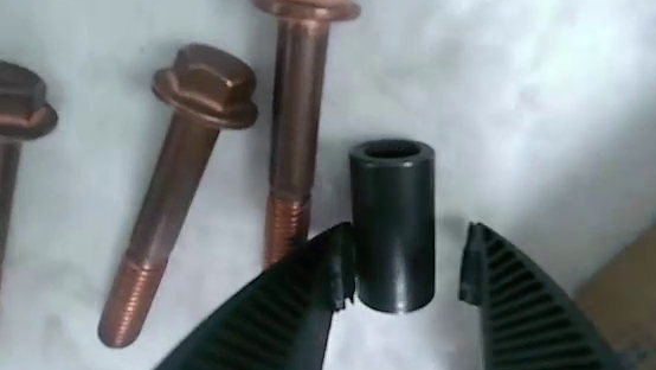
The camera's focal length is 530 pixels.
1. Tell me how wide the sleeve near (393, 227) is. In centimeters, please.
1.8 centimeters
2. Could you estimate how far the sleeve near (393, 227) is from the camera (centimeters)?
11.4 centimeters
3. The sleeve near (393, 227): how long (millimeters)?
39 millimeters
